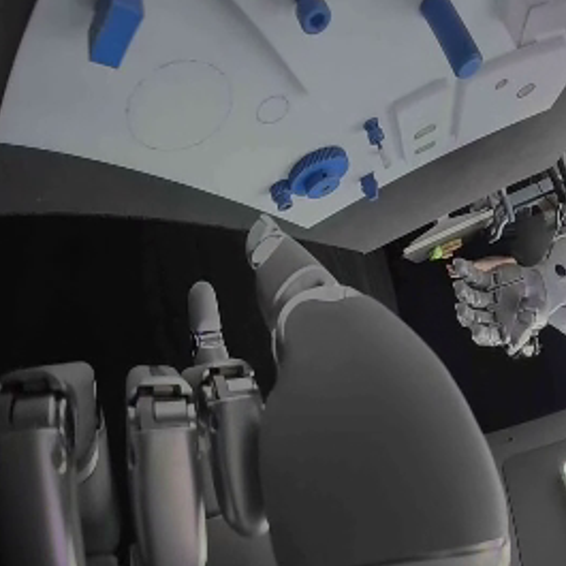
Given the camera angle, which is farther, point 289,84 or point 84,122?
point 289,84

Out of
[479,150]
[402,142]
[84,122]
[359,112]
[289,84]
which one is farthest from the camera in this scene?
[479,150]

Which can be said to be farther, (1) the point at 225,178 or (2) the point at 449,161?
(2) the point at 449,161

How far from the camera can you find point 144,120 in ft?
0.487

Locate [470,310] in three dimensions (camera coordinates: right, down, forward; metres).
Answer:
(0.291, 0.026, 0.390)

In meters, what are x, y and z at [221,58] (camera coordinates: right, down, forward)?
(-0.031, -0.095, 0.135)

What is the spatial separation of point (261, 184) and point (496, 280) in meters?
0.394

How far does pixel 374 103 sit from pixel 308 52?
3.97 inches

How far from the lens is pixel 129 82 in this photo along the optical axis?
122 millimetres

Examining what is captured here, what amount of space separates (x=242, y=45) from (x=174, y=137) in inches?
2.63

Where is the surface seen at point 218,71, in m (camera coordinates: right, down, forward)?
(-0.034, -0.094, 0.142)

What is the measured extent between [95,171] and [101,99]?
0.177 ft

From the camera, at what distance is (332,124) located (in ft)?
0.741

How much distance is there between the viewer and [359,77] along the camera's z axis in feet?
0.585

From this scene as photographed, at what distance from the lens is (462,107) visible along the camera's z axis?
0.231 metres

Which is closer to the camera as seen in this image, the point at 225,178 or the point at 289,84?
the point at 289,84

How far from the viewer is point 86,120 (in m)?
0.126

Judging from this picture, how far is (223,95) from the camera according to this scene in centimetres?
15.9

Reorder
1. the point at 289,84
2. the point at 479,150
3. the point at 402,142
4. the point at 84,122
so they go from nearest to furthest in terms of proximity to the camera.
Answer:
the point at 84,122, the point at 289,84, the point at 402,142, the point at 479,150

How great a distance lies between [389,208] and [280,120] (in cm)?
37.8

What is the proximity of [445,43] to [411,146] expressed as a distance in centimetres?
17.8

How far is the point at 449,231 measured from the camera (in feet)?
5.279

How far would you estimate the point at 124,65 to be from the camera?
0.369ft
